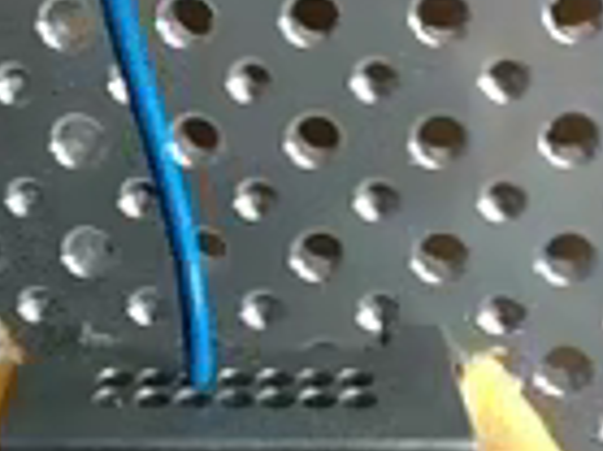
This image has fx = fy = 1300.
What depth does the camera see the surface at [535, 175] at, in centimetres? 21.2 centimetres.
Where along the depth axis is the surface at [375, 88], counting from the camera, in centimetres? 21.3 centimetres.
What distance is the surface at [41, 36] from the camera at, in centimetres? 21.1 centimetres.
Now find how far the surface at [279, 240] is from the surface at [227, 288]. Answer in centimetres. 1.3 centimetres.
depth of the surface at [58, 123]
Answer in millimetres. 216 millimetres.
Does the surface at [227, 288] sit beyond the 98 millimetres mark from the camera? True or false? True.
